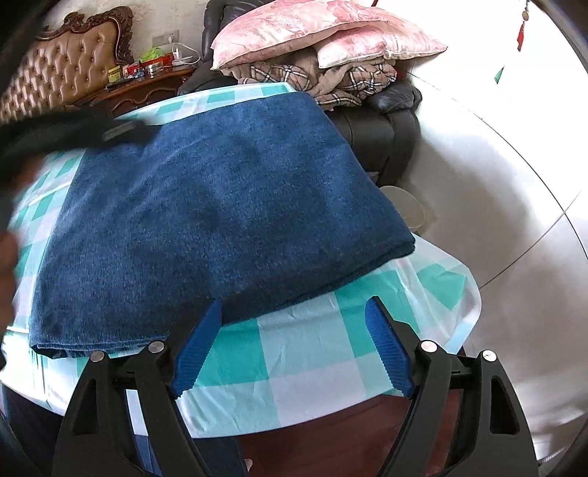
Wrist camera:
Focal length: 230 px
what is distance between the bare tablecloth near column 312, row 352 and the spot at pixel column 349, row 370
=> 2.7 cm.
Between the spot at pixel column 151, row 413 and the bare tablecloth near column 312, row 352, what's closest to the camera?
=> The spot at pixel column 151, row 413.
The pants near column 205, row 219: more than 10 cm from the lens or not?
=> Yes.
